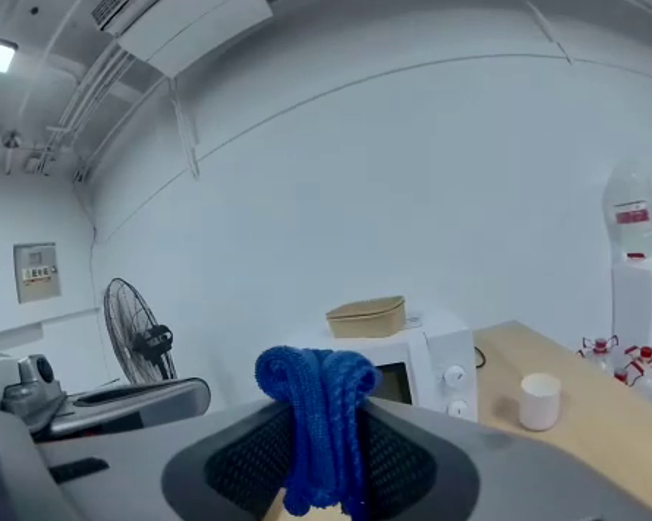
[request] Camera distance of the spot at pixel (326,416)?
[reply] Approximately 85 millimeters
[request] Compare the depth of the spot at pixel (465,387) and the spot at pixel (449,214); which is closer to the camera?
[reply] The spot at pixel (465,387)
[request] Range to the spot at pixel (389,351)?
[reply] Approximately 369 millimeters
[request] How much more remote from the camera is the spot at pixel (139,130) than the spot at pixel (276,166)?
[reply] Approximately 393 millimeters
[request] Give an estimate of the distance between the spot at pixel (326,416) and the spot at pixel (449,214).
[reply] Approximately 1143 millimeters
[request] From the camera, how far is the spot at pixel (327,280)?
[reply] Approximately 1191 millimeters
